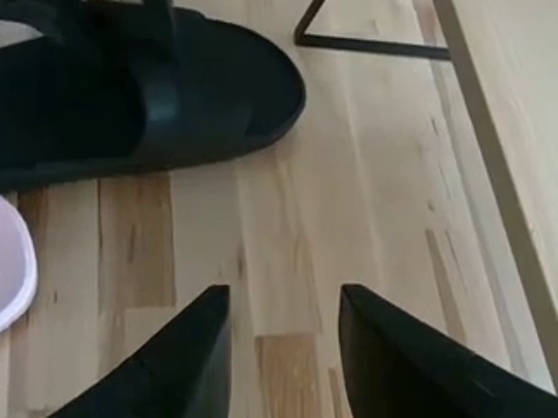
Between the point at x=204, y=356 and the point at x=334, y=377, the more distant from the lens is the point at x=334, y=377.
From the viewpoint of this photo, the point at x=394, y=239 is 388 mm away.
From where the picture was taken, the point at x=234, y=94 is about 335 mm away.
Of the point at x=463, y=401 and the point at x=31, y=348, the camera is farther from the point at x=31, y=348.
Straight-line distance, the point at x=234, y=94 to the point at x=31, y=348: 181 mm.
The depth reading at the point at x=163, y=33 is 302 mm.
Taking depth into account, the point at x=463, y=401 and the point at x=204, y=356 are 32 mm apart.
